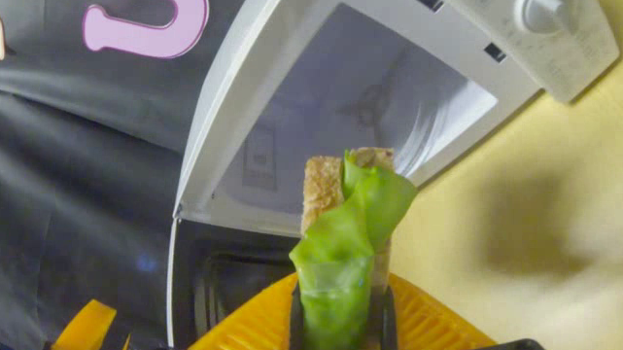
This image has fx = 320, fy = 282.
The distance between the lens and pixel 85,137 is 78.3 cm.
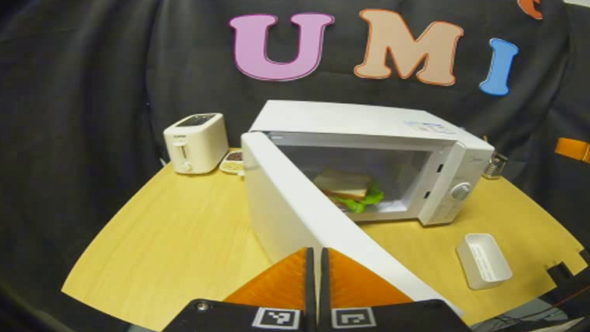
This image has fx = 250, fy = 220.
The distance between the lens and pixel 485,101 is 66.9 cm.
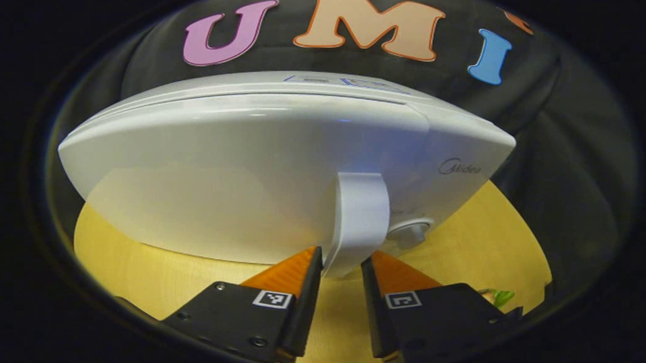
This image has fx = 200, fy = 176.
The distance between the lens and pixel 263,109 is 7.1 cm.
